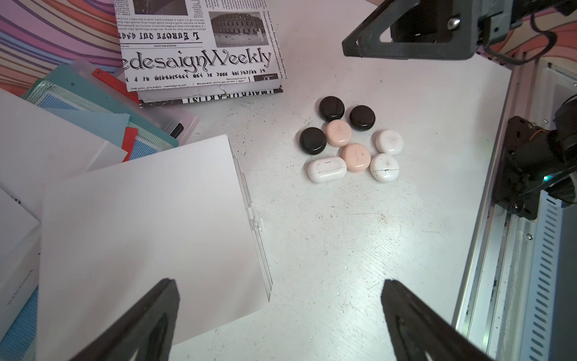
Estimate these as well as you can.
How far does the worktop at pixel column 343, row 250 lie from the point of view of this shot?
[A] 16 cm
[B] 8 cm
[C] 32 cm
[D] 65 cm
[C] 32 cm
depth of point column 208, row 115
[A] 38 cm
[B] 25 cm
[C] 17 cm
[D] 57 cm
[A] 38 cm
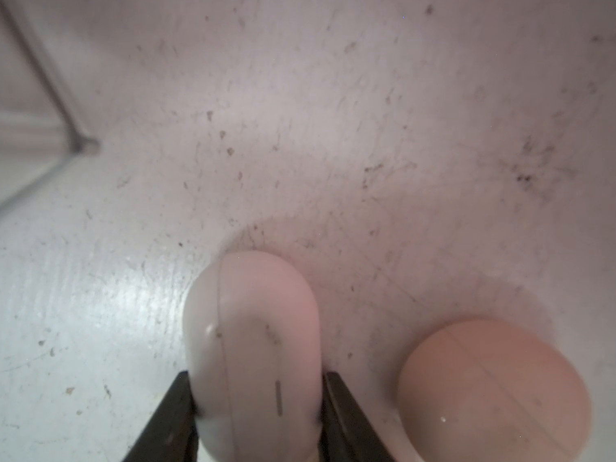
How far does the pale pink case at pixel column 494, row 395 lie from the point of view of this shot?
[A] 14 cm
[B] 8 cm
[B] 8 cm
depth of point column 391, row 97
[A] 8 cm
[B] 14 cm
[A] 8 cm
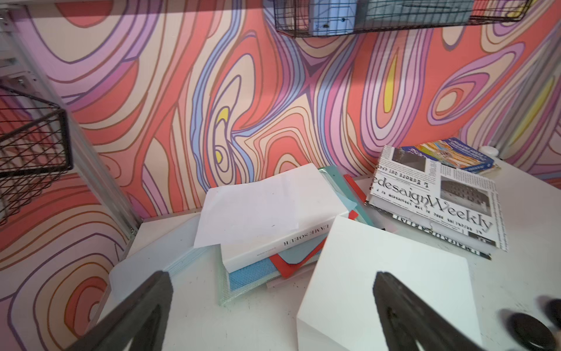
How far does point column 192, row 138 lie from the point of view of this shot?
[A] 81 cm
[B] 16 cm
[C] 47 cm
[D] 27 cm
[C] 47 cm
depth of point column 398, row 264
[A] 72 cm
[B] 43 cm
[C] 123 cm
[D] 25 cm
[D] 25 cm
